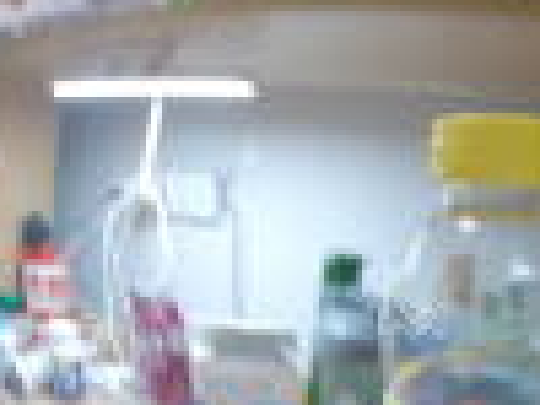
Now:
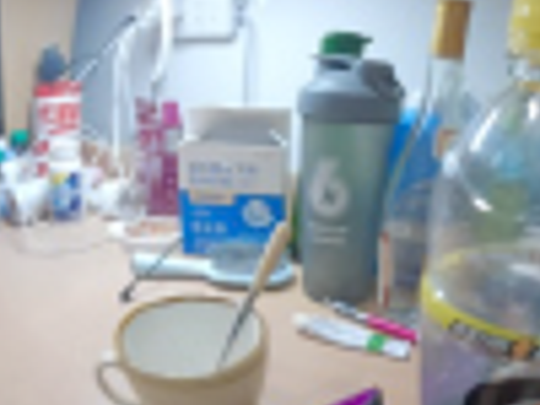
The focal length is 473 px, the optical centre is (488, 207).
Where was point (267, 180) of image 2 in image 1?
[280, 394]
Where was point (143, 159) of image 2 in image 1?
[144, 350]
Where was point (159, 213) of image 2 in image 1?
[166, 403]
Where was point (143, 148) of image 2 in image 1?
[142, 338]
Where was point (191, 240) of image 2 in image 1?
out of view
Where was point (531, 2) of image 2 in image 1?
moved
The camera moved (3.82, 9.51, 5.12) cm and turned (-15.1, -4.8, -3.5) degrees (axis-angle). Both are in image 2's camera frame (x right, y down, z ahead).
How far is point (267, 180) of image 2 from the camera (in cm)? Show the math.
Same point in image 1: (280, 394)
Lens distortion: too large to triangulate
Depth ~ 46.8 cm
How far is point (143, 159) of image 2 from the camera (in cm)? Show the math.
Same point in image 1: (144, 350)
Lens distortion: too large to triangulate
Depth ~ 50.7 cm
